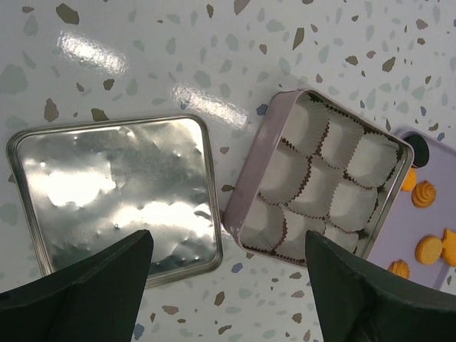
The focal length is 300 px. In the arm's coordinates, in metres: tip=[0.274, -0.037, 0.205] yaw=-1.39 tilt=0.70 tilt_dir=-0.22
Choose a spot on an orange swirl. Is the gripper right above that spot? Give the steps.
Orange swirl: at (424, 195)
Where the gripper would land: (178, 174)
Offset right in the picture: about 0.356 m
Offset up in the picture: about -0.047 m
Picture right, in the arm's axes = (cos(yaw), sin(yaw)) = (cos(-1.39), sin(-1.39)) = (0.180, -0.984)
Picture up, in the arm's axes = (-sin(yaw), cos(yaw)) = (0.984, 0.180)
Move = offset right * picture right + offset up * picture up = 0.356 * (0.180, -0.984) + (-0.047) * (0.984, 0.180) = (0.018, -0.359) m
New position = tip + move = (0.274, -0.037) + (0.018, -0.359) = (0.292, -0.396) m
Length of the move = sqrt(0.018^2 + (-0.359)^2) = 0.359 m
Lined up (within 0.02 m)? 0.359 >= 0.02, so no
